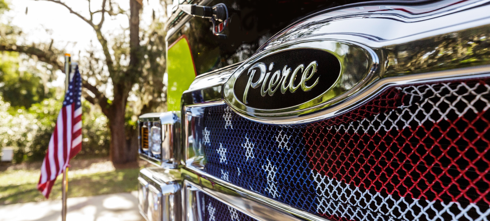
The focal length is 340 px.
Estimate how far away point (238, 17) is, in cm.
126.8
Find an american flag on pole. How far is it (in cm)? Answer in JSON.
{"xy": [63, 136], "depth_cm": 299.6}
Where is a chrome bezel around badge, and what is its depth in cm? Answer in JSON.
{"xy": [338, 92], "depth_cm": 77.7}
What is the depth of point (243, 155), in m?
1.233
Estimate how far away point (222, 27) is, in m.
1.339
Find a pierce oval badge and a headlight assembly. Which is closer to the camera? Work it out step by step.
Pierce oval badge: pixel (299, 80), depth ≈ 86.9 cm
Headlight assembly: pixel (160, 138), depth ≈ 164.5 cm
Depths: 86.9 < 164.5
Closer: pierce oval badge
